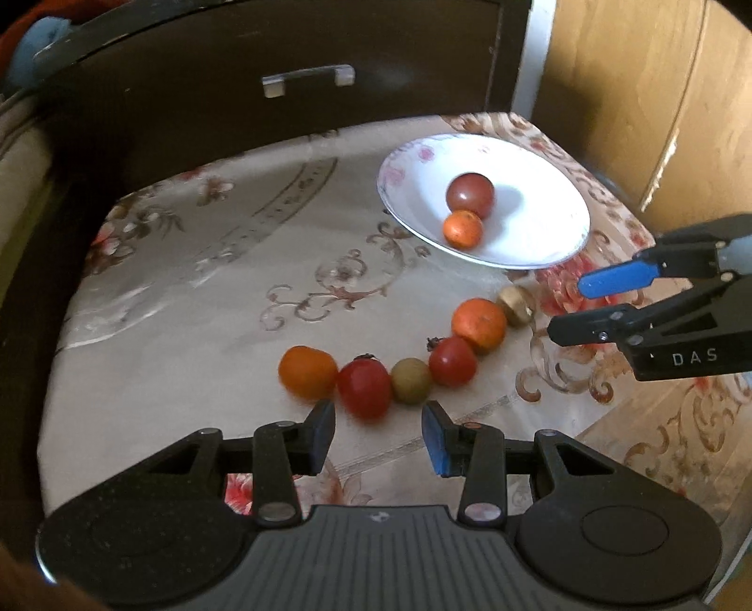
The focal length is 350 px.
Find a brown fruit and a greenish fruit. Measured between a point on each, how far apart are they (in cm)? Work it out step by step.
Brown fruit: at (515, 306), depth ≈ 22.2 cm
Greenish fruit: at (412, 381), depth ≈ 19.4 cm
Difference in the image plane ≈ 8.5 cm
Depth difference = 22.2 − 19.4 = 2.8 cm
Straight-line distance = √(difference in the image plane² + depth difference²) = √(8.5² + 2.8²) = 8.9 cm
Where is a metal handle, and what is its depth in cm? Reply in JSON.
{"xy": [344, 76], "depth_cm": 28.6}
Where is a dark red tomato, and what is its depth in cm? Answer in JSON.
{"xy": [470, 195], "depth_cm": 25.3}
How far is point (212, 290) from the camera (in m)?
0.244
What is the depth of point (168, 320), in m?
0.227
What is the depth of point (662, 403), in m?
0.195
